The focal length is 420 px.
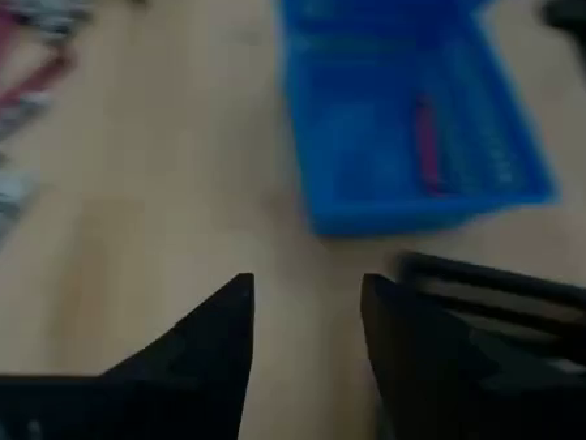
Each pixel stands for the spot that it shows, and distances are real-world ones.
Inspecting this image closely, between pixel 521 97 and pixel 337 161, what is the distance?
0.15 meters

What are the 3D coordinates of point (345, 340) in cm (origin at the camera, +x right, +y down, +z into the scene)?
(2.5, 5.9, 20.8)

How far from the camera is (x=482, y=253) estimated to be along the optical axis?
243mm

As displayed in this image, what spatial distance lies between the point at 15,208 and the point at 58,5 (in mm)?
143

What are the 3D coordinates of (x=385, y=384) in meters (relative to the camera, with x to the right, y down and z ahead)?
(0.020, 0.035, 0.091)

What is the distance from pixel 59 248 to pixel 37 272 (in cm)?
1.5

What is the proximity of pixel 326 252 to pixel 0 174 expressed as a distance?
0.573 feet

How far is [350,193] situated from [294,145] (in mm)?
44

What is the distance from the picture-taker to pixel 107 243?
20.8 centimetres

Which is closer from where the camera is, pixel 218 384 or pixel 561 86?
pixel 218 384

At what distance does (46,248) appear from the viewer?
20.1 centimetres

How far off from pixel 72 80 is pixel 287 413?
222 mm

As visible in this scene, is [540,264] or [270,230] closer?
[270,230]

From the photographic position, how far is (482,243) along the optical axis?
9.69 inches

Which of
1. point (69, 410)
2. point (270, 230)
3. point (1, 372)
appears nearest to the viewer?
point (69, 410)

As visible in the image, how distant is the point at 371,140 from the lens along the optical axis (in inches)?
10.36

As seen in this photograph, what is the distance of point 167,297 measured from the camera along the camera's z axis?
0.20 meters

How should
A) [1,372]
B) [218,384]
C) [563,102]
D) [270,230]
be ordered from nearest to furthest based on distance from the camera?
[218,384] < [1,372] < [270,230] < [563,102]

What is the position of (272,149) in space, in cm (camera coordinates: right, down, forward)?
(-1.3, -4.2, 24.9)

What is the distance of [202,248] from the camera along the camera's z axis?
21.6 cm

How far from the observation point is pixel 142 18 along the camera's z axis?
27.7cm

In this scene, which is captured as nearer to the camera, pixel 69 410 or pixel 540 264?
pixel 69 410

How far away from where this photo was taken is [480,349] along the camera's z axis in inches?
2.69
